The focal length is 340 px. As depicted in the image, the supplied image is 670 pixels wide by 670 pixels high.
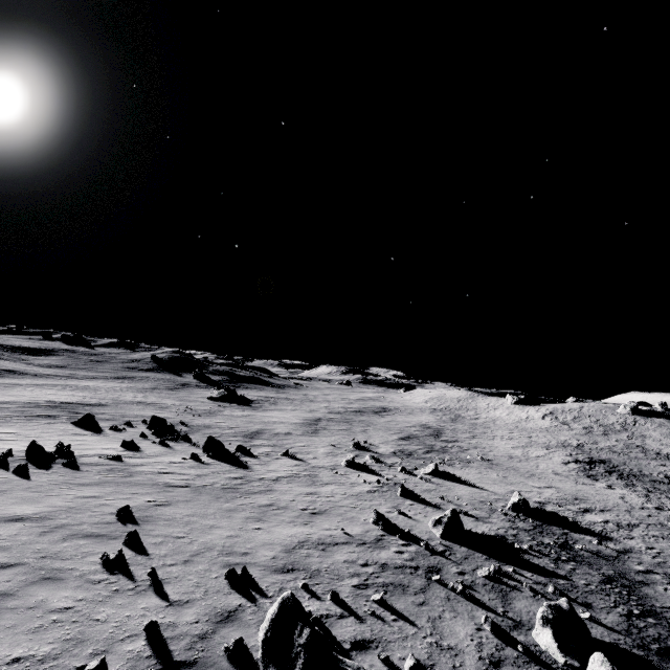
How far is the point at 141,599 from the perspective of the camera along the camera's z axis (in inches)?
292

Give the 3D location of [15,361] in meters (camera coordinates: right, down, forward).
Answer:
(-75.48, 6.30, 79.06)

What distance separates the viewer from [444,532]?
15.4 m

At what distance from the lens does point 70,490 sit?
13336mm

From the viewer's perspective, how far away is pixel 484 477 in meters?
27.9

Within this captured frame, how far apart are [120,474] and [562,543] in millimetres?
22224

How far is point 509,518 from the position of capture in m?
19.1

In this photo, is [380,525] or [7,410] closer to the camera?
[380,525]

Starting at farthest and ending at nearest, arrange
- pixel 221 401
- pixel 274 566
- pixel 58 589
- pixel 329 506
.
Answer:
pixel 221 401
pixel 329 506
pixel 274 566
pixel 58 589

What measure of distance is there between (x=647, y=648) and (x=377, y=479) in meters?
14.6

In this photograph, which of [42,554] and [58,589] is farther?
[42,554]

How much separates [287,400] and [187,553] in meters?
66.7

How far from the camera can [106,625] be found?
6.45 m

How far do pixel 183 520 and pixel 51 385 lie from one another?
5610cm

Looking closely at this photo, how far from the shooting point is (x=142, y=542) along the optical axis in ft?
32.8

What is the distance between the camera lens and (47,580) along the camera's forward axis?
741cm

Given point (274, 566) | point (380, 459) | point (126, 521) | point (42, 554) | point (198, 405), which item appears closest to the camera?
point (42, 554)

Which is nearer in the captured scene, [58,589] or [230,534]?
[58,589]

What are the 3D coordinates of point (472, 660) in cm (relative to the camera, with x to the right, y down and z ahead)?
(322, 759, 782)

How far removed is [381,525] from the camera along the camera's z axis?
15.2 m

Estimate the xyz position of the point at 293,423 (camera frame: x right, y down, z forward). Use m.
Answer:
(-5.67, 12.13, 45.94)

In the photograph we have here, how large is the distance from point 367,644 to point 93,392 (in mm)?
58470

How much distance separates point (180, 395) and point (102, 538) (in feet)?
197
